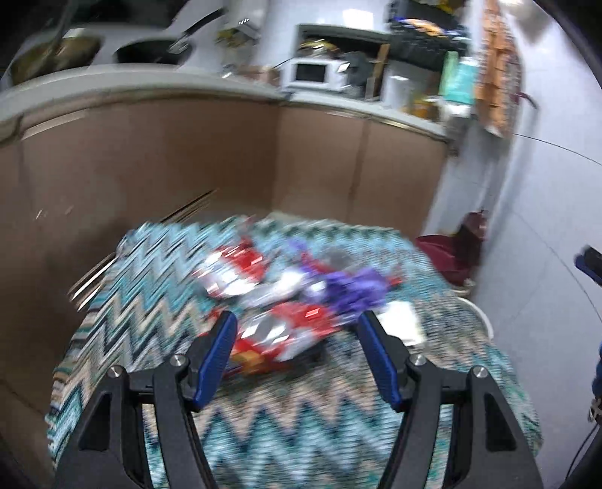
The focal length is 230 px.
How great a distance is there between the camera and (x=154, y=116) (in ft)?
1.21

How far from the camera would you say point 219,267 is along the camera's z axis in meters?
0.30

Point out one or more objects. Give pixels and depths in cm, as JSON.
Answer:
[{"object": "white paper scrap", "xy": [400, 318], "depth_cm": 28.3}, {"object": "purple wrapper", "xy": [353, 292], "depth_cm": 27.2}, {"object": "zigzag cloth", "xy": [301, 432], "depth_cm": 16.5}]

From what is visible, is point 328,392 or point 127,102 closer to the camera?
point 328,392

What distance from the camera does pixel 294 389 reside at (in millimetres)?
203

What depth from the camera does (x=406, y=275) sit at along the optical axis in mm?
383

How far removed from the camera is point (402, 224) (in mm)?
1209

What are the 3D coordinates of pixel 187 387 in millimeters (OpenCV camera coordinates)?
(-37, 45, 62)

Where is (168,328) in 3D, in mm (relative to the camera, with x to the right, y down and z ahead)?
(-154, 90, 233)

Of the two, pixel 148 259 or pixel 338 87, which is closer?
pixel 148 259

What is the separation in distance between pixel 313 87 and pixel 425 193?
3.505 ft

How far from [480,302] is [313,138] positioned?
1083 mm

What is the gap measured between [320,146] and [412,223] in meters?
0.66

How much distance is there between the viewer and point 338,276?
0.29 metres

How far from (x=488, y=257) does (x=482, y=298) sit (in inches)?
6.42

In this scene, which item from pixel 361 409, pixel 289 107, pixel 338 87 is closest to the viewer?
pixel 361 409

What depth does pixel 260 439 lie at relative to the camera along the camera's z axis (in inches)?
6.07

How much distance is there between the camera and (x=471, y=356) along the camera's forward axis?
0.788 feet
